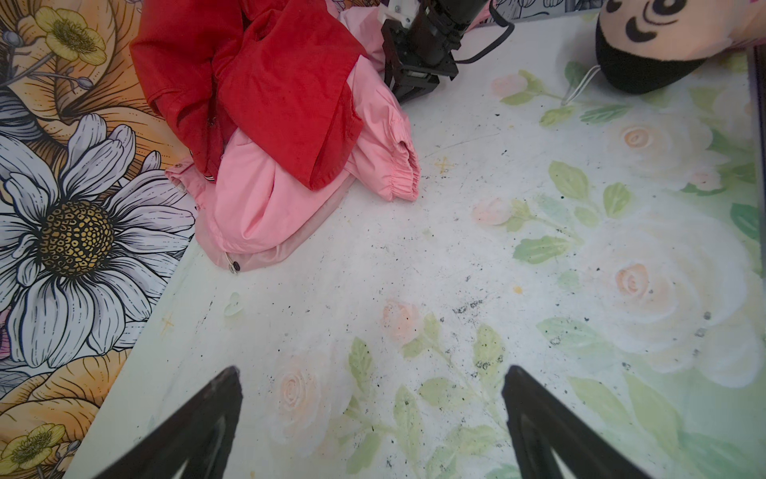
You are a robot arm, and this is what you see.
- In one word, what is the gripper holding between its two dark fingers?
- Nothing
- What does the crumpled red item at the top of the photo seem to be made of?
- It seems to be made of fabric.
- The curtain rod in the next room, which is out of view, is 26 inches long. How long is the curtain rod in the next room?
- The curtain rod is 26 inches long.
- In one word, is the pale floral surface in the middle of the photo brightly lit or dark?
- Bright
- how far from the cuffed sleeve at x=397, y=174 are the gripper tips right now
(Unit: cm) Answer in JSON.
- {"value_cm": 26.6}
